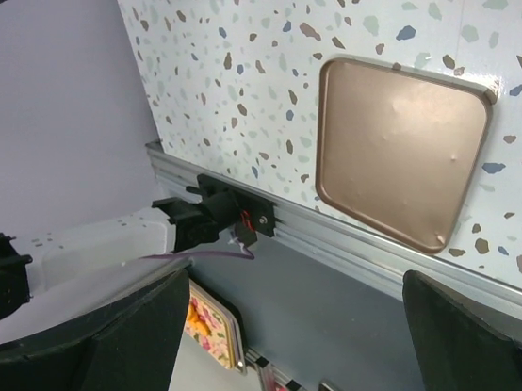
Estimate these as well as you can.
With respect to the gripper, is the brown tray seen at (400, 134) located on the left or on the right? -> right
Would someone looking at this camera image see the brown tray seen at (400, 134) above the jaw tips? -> yes
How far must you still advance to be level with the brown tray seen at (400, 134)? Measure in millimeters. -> 244
